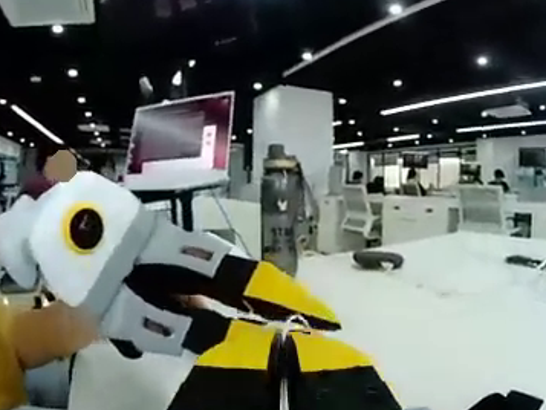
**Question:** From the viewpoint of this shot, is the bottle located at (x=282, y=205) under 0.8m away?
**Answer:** yep

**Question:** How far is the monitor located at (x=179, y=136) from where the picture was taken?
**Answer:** 0.882m

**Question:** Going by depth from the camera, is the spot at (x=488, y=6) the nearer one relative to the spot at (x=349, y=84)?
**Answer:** yep

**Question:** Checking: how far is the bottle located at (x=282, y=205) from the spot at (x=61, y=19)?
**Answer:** 3.076m

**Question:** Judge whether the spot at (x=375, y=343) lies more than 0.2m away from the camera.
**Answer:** yep

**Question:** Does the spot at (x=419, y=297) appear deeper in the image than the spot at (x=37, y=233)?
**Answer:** yep

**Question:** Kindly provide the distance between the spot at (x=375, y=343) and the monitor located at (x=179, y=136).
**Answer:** 0.760m

